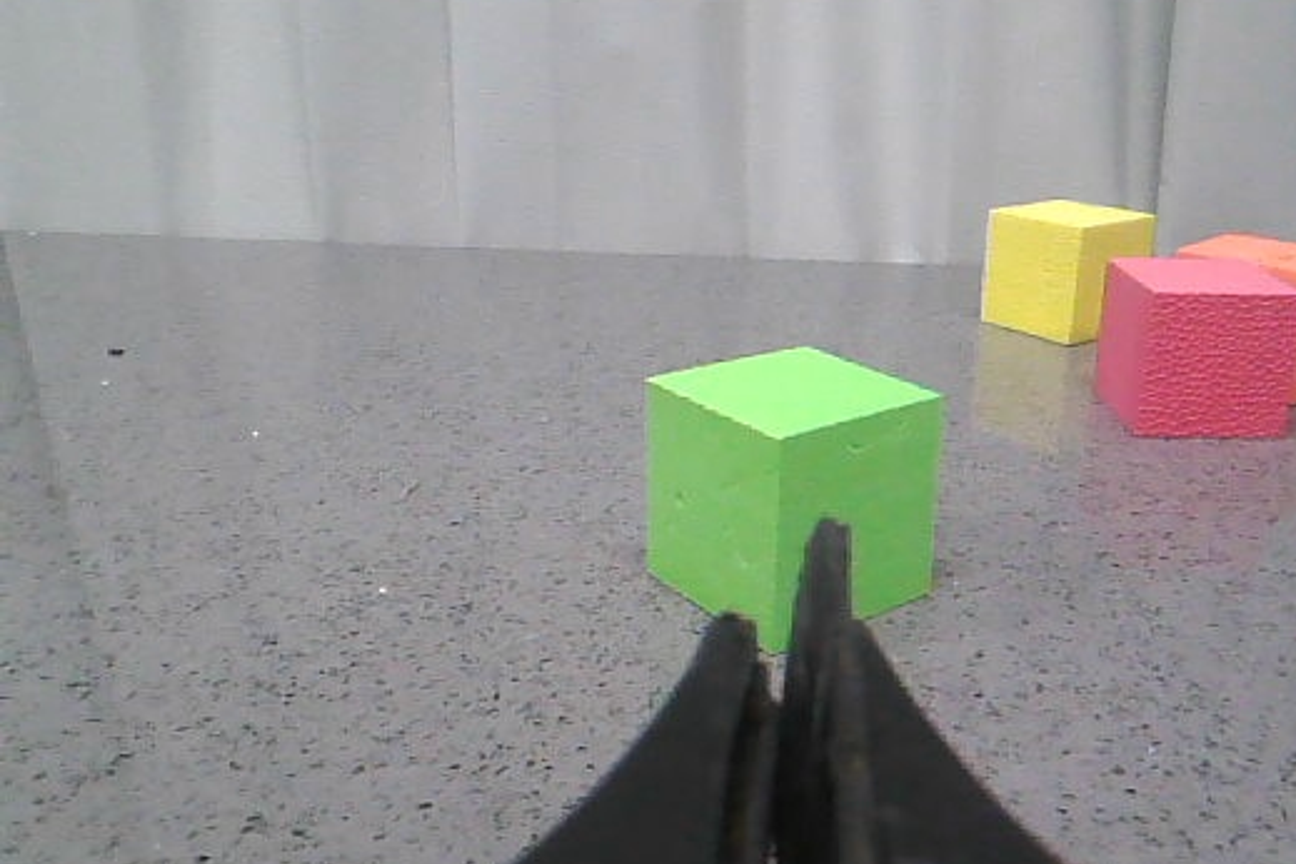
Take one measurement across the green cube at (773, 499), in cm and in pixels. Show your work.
Physical size ≈ 8.1 cm
Edge pixels: (650, 499), (935, 499)
Size in the image = 935 − 650 = 285 px
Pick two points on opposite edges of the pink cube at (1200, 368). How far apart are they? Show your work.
Physical size ≈ 7.4 cm
Edge pixels: (1199, 434), (1204, 260)
Size in the image = √((1204 − 1199)² + (434 − 260)²) = 174 px
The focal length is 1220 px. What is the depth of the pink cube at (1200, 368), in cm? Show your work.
Distance = focal length × physical size / size in the image = 1220 × 7.4 / 174 = 51.9 cm
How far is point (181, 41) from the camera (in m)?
0.741
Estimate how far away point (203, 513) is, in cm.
39.3
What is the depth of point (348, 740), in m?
0.281
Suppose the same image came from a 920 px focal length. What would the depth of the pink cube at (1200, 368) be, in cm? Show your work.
Distance = focal length × physical size / size in the image = 920 × 7.4 / 174 = 39.1 cm
